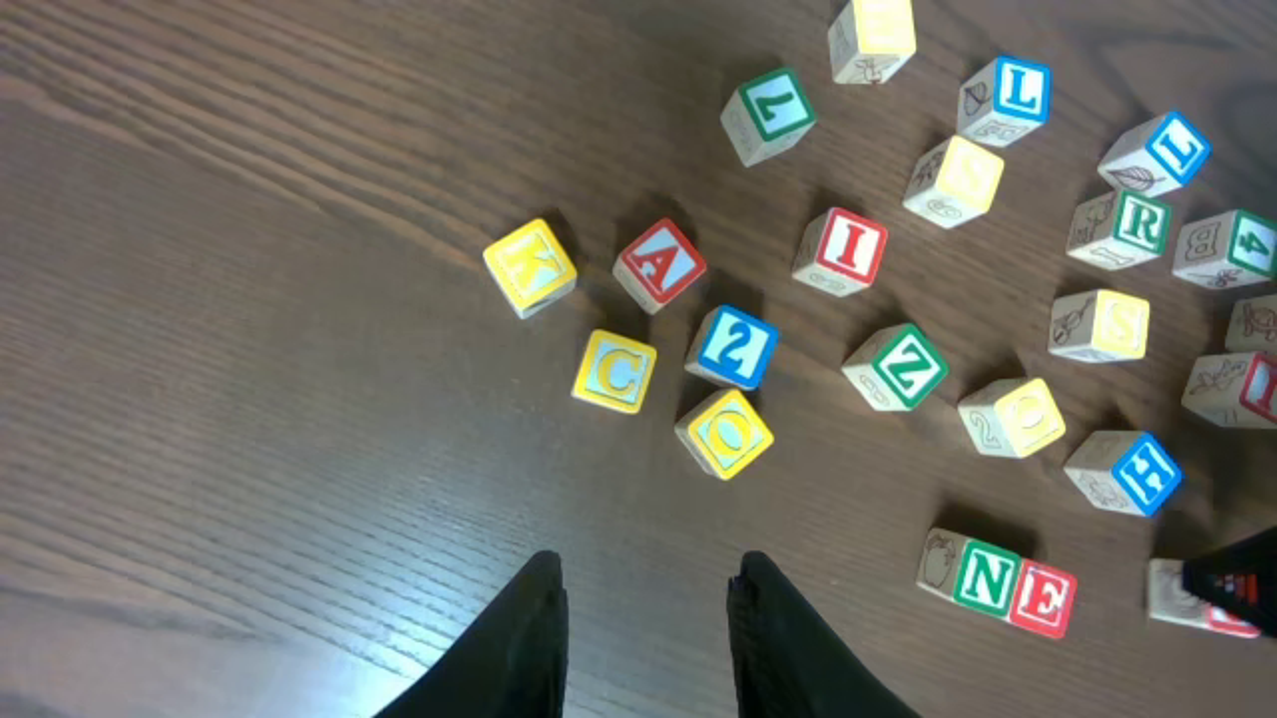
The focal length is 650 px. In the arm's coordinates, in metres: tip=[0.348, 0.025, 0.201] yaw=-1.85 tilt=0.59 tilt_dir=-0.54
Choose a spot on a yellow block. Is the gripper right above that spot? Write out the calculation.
Yellow block: pixel (613, 375)
Where the gripper would land: (562, 482)
Offset right in the picture ≈ 0.019 m
Offset up in the picture ≈ 0.047 m
Picture right, in the arm's axes = (cos(yaw), sin(yaw)) = (cos(-1.85), sin(-1.85)) = (-0.276, -0.961)
Picture up, in the arm's axes = (-sin(yaw), cos(yaw)) = (0.961, -0.276)
Move = offset right · picture right + offset up · picture up = 0.019 · (-0.276, -0.961) + 0.047 · (0.961, -0.276) = (0.040, -0.031) m
New position = tip + move = (0.348, 0.025) + (0.040, -0.031) = (0.388, -0.006) m
Length of the move = √(0.040² + (-0.031)²) = 0.051 m
Lined up (within 0.02 m)? 0.051 ≥ 0.02, so no
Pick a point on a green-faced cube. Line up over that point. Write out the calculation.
Green-faced cube: pixel (769, 116)
Where the gripper would land: (562, 482)
Offset right in the picture ≈ 0.088 m
Offset up in the picture ≈ 0.168 m
Picture right, in the arm's axes = (cos(yaw), sin(yaw)) = (cos(-1.85), sin(-1.85)) = (-0.276, -0.961)
Picture up, in the arm's axes = (-sin(yaw), cos(yaw)) = (0.961, -0.276)
Move = offset right · picture right + offset up · picture up = 0.088 · (-0.276, -0.961) + 0.168 · (0.961, -0.276) = (0.137, -0.131) m
New position = tip + move = (0.348, 0.025) + (0.137, -0.131) = (0.485, -0.106) m
Length of the move = √(0.137² + (-0.131)²) = 0.190 m
Lined up already (within 0.02 m)? 0.190 ≥ 0.02, so no
